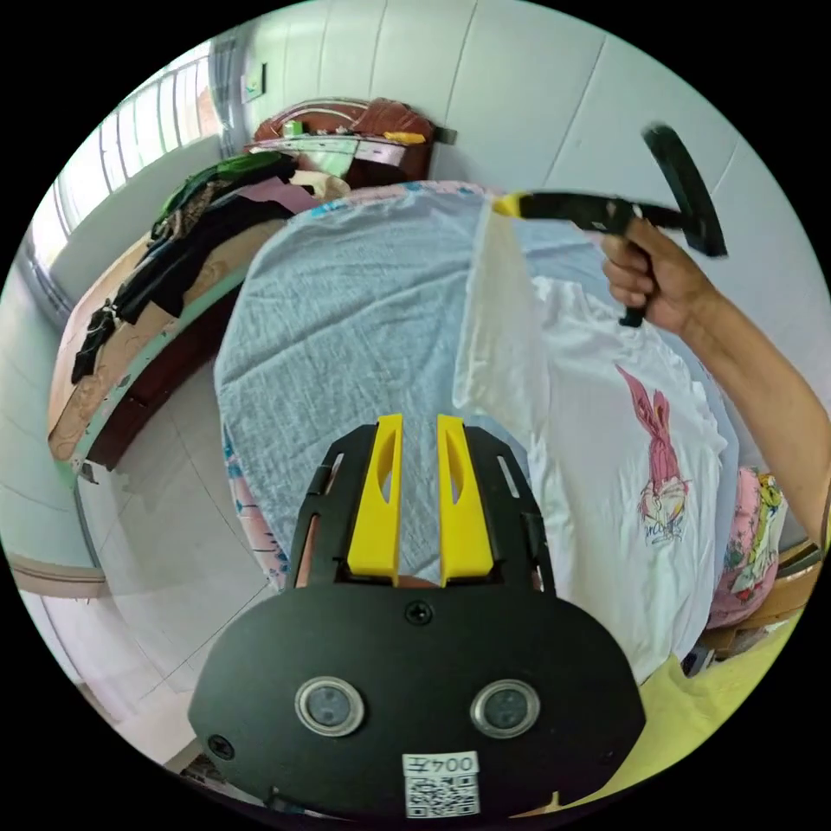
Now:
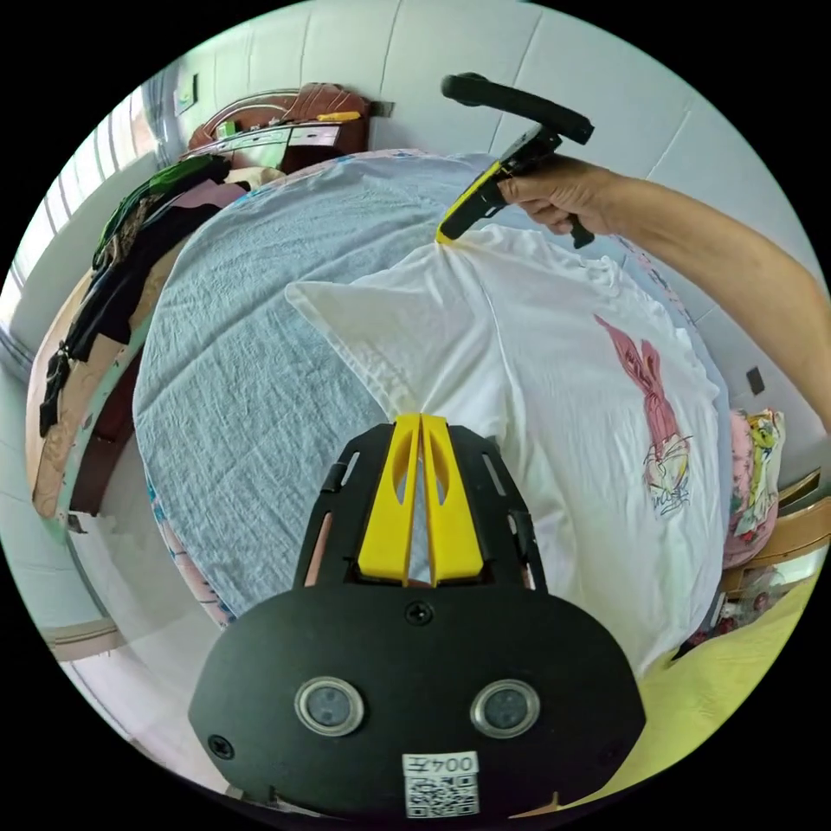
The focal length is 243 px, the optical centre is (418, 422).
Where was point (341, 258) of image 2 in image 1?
[414, 289]
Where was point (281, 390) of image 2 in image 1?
[364, 390]
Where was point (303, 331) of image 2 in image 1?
[383, 346]
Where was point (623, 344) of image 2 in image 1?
[637, 391]
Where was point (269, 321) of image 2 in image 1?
[355, 332]
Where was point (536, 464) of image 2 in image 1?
[552, 476]
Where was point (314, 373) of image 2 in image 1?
[391, 381]
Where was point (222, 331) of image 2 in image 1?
[313, 331]
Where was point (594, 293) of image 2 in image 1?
[618, 344]
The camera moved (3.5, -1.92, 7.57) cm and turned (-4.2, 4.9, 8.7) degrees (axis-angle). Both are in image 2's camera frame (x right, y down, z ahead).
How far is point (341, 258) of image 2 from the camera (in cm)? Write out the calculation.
In image 1: (414, 289)
Lens distortion: too large to triangulate
Depth ≈ 29.3 cm
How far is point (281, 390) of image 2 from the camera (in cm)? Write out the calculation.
In image 1: (364, 390)
Lens distortion: too large to triangulate
Depth ≈ 22.4 cm
